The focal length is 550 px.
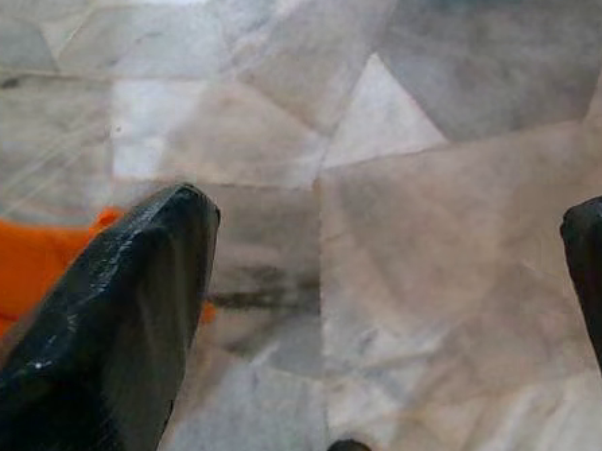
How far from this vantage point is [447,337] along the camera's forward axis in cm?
63.3

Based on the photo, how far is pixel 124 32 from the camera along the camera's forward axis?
771 mm

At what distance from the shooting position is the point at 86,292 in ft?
0.219

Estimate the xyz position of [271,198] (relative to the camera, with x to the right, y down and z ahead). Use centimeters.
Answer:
(-3.6, -3.4, 69.0)

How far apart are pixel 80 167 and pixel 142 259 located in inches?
27.82

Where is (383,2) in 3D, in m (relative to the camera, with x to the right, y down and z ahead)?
(0.116, -0.314, 0.745)

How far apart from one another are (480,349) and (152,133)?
1.610ft

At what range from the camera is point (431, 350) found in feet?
2.070

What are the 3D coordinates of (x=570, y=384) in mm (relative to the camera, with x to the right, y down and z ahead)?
(311, 184, 612)

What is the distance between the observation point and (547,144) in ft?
2.214

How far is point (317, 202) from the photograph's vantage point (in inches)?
26.91

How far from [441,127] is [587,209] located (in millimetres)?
624

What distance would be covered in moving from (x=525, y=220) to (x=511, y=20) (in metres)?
0.285

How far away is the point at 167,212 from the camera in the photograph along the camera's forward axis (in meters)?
0.087

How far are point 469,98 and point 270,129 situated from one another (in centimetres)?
26.6

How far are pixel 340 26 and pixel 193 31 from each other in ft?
0.670

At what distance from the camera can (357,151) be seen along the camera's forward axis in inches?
27.37

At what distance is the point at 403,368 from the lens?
2.062ft
